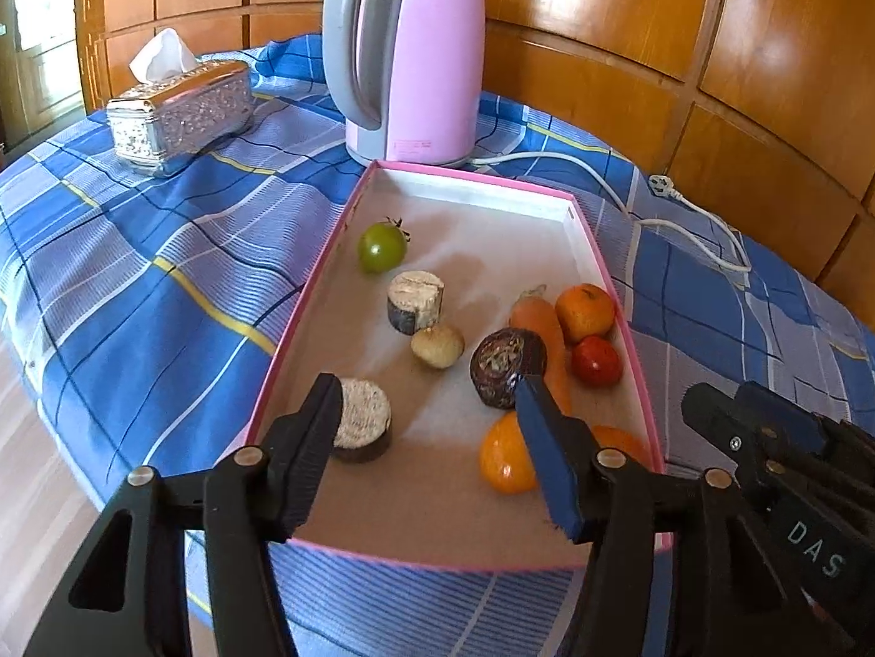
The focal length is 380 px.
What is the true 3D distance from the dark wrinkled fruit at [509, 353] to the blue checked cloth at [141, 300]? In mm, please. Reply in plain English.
The real-world distance between the dark wrinkled fruit at [509, 353] and the blue checked cloth at [141, 300] is approximately 238mm.
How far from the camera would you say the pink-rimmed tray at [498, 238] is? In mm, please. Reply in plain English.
Measured from the camera, the pink-rimmed tray at [498, 238] is 304mm away.
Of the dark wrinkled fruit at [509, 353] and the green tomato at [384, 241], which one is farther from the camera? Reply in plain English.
From the camera's viewpoint, the farther of the green tomato at [384, 241] and the dark wrinkled fruit at [509, 353] is the green tomato.
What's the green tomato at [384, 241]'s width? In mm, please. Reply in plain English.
The width across the green tomato at [384, 241] works out to 35mm.
